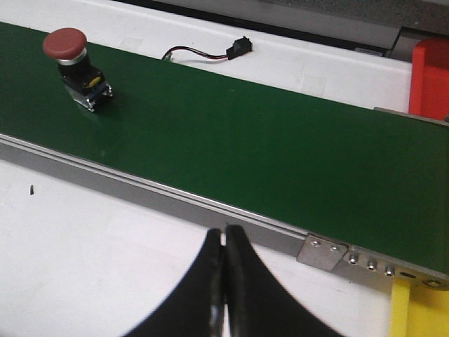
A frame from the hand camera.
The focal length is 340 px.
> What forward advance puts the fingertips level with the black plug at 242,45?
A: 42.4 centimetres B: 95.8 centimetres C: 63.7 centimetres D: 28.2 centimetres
A
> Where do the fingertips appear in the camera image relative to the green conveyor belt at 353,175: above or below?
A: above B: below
B
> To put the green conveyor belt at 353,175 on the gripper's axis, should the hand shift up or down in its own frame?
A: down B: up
A
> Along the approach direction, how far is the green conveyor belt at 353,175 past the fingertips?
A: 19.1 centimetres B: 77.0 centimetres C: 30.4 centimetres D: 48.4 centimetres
A
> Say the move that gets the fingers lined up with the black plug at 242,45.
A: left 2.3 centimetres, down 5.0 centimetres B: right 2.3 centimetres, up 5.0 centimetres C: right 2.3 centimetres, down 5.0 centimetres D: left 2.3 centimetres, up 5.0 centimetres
B
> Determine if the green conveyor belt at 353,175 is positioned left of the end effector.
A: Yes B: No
B
